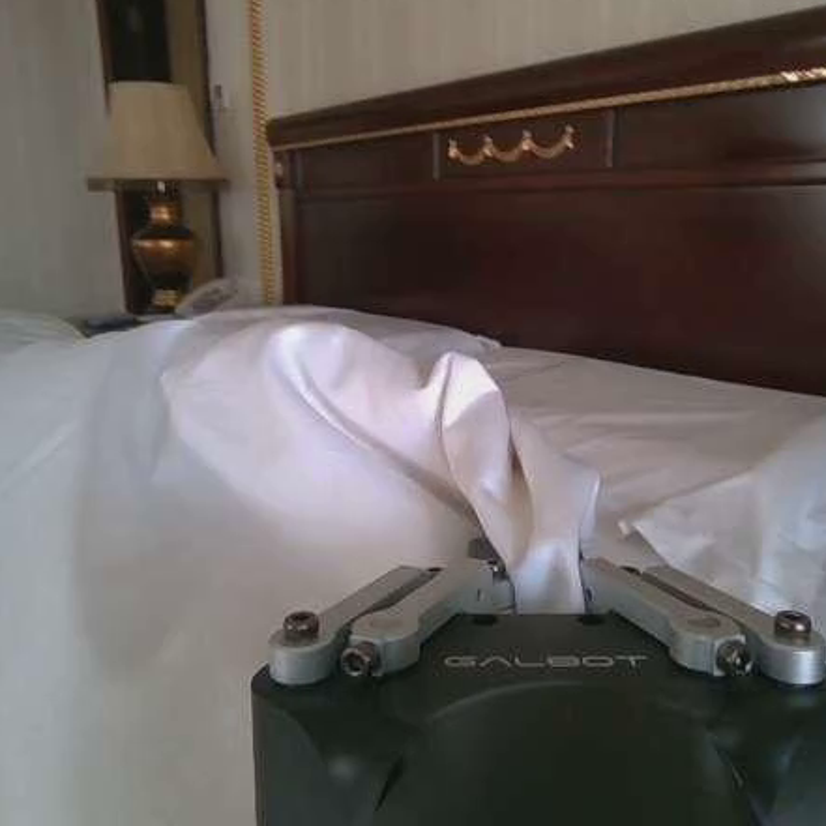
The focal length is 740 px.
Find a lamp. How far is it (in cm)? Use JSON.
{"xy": [158, 150], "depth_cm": 225.4}
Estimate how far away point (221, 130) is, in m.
2.489
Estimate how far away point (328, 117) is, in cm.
186.7
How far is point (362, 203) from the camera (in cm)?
185.3
